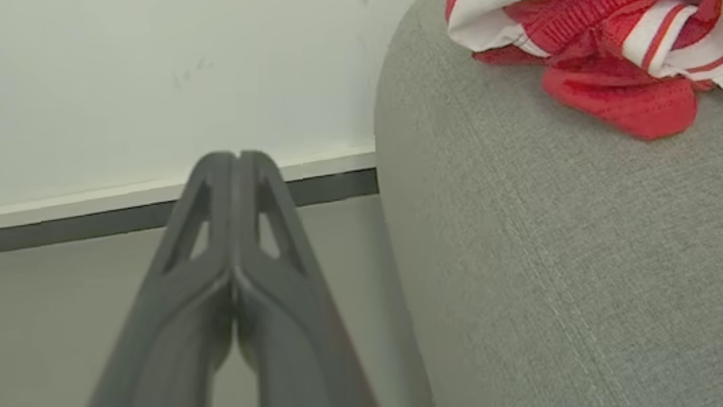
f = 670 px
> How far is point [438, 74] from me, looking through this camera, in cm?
Approx. 42.9 cm
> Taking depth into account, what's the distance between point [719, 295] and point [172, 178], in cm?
Approx. 62.3 cm
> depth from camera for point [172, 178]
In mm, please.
Approx. 767 mm
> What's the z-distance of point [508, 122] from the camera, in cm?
Approx. 36.4 cm
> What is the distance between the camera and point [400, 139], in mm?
Approx. 481 mm
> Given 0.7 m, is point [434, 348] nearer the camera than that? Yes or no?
Yes
